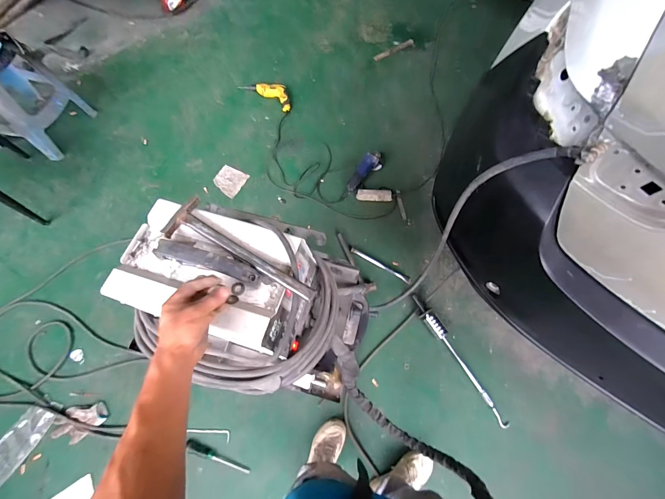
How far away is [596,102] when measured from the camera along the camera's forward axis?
60.4 centimetres

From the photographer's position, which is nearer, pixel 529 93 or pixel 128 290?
pixel 128 290

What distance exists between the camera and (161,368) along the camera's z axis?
15.39 inches

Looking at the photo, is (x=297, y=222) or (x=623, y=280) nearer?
(x=623, y=280)

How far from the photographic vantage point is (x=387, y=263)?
147.5 centimetres

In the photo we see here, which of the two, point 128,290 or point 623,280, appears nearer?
point 128,290

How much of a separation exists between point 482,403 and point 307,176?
1306 millimetres

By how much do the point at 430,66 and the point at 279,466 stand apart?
8.133ft

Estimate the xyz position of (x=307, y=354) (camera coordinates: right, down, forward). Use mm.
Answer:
(-53, 224, 660)

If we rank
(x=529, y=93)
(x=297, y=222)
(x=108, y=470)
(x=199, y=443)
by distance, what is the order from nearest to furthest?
(x=108, y=470), (x=529, y=93), (x=199, y=443), (x=297, y=222)

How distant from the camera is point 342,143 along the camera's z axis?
1.762 m

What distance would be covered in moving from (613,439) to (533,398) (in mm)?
310

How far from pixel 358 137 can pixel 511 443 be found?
161.1 centimetres

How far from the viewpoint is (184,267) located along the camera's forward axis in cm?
57.5

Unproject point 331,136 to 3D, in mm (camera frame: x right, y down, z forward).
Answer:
(-7, -648, 1778)

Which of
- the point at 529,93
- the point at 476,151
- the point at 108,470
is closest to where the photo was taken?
the point at 108,470

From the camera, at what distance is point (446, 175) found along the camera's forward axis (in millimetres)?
1092

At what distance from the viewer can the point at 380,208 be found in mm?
1597

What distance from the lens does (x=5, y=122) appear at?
1383 millimetres

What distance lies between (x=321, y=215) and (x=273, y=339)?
105.8cm

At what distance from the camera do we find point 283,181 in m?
1.635

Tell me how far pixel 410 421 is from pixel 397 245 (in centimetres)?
76.1

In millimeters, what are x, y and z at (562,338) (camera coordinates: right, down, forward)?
(669, 259, 900)
